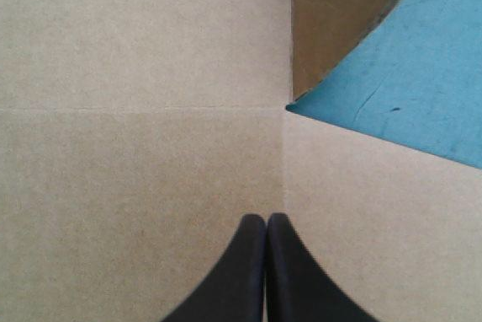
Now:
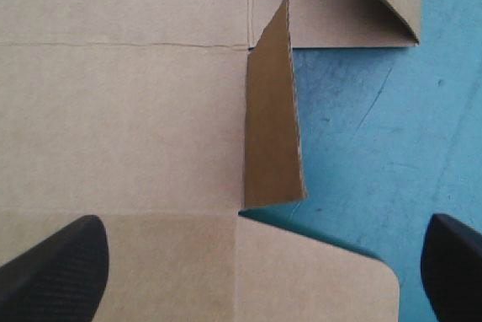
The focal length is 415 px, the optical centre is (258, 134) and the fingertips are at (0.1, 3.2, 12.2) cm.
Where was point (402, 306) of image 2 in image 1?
out of view
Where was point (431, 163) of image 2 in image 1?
out of view
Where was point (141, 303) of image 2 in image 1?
[166, 227]
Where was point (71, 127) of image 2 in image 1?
[71, 10]
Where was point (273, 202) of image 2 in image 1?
[337, 60]
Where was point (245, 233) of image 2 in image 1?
[295, 134]
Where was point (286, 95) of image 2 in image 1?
out of view
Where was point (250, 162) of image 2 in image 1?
[301, 30]
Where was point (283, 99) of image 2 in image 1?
out of view
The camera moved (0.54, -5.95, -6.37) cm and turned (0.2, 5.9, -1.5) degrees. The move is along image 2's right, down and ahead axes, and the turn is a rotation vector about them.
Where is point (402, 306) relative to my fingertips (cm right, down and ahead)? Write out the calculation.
Match in image 1: out of view, so can't triangulate
Depth by eye ≈ 25.9 cm
Right of the camera ≈ 8.9 cm
Down from the camera ≈ 10.6 cm
From the fingertips = (right, down, depth) - fingertips = (8.9, 10.6, 25.9) - (0.1, 3.2, 12.2) = (8.8, 7.4, 13.7) cm
Between the fingers? no
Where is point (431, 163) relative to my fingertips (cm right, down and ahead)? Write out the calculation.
Match in image 1: out of view, so can't triangulate
Depth by eye ≈ 25.8 cm
Right of the camera = (x - centre x) · depth / focal length = (431 - 258) · 25.8 / 415 = 10.8 cm
Down from the camera = (y - centre y) · depth / focal length = (163 - 134) · 25.8 / 415 = 1.8 cm
From the fingertips = (right, down, depth) - fingertips = (10.8, 1.8, 25.8) - (0.1, 3.2, 12.2) = (10.7, -1.4, 13.6) cm
Between the fingers? no
